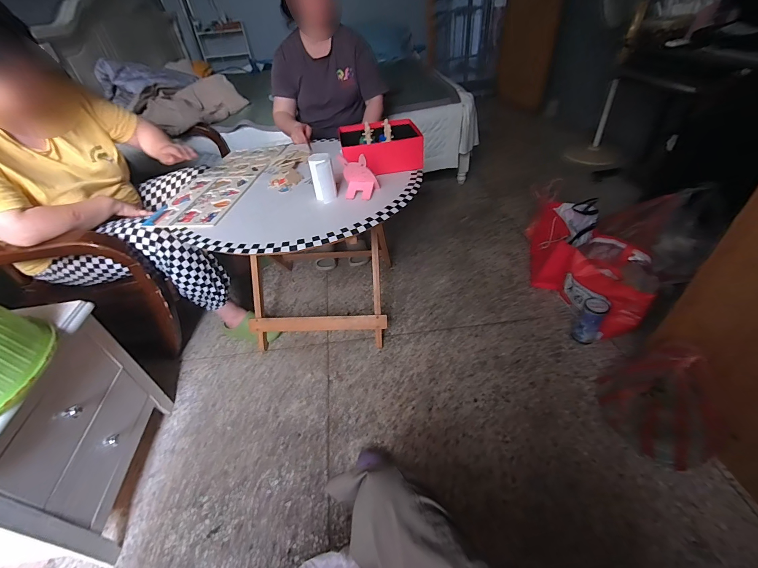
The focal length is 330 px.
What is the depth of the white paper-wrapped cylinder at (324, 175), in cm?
92.4
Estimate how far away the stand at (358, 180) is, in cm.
91.7
